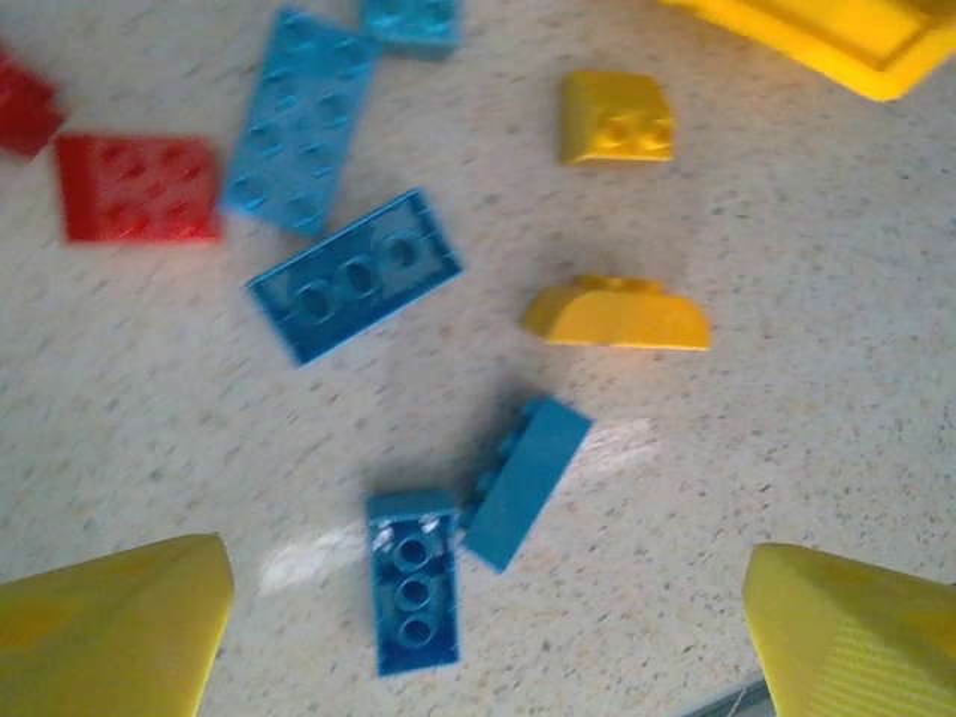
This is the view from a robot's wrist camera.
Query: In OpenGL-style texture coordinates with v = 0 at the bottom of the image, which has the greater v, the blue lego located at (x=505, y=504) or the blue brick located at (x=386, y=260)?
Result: the blue brick
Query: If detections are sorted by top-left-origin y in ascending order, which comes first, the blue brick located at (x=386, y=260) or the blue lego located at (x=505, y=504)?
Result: the blue brick
